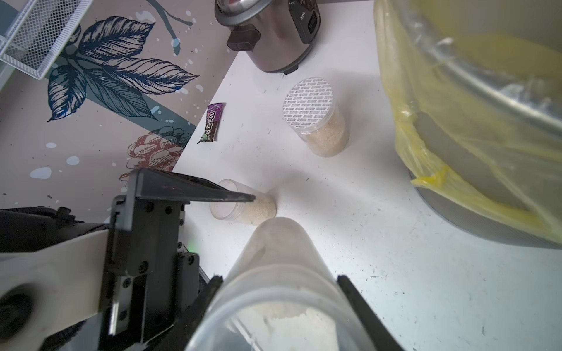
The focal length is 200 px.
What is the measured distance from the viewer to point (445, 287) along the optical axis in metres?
0.26

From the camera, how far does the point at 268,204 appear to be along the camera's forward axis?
1.275ft

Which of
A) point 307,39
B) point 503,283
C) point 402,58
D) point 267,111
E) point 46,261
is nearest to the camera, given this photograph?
point 46,261

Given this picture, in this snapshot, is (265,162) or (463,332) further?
(265,162)

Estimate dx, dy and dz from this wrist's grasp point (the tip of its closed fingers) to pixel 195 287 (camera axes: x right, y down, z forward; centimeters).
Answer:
(-7.7, 4.7, 8.5)

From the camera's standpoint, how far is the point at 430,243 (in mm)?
280

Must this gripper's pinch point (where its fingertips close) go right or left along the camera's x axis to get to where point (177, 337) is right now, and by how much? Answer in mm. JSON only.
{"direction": "left", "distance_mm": 32}

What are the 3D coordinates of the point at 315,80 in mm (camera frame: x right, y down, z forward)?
(56, -135, 308)

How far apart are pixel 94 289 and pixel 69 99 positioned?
0.56 m

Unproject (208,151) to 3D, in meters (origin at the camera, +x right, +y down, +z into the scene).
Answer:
(-0.205, -0.059, 0.574)

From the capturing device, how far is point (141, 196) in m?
0.14

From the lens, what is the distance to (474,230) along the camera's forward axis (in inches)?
9.44

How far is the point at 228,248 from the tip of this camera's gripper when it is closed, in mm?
380

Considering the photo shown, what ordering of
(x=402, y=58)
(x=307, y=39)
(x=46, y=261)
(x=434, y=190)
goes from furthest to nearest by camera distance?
(x=307, y=39) > (x=434, y=190) > (x=402, y=58) > (x=46, y=261)

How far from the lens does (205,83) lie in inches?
26.91

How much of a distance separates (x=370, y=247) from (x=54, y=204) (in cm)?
76.3

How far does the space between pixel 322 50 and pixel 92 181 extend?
70.6 centimetres

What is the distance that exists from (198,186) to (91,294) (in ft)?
0.29

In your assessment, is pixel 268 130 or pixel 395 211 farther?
pixel 268 130

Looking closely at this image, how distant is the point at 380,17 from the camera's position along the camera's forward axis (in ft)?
0.44

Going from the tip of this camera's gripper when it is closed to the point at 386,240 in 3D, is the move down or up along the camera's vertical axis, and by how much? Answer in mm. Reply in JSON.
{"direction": "down", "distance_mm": 47}

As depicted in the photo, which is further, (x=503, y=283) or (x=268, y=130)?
(x=268, y=130)

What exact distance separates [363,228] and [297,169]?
0.17 m

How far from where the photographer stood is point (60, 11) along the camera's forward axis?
0.39 meters

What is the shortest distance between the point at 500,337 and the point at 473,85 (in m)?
0.32

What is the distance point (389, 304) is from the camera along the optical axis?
0.926ft

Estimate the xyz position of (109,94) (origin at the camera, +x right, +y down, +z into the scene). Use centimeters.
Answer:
(-44.5, -19.2, 51.6)
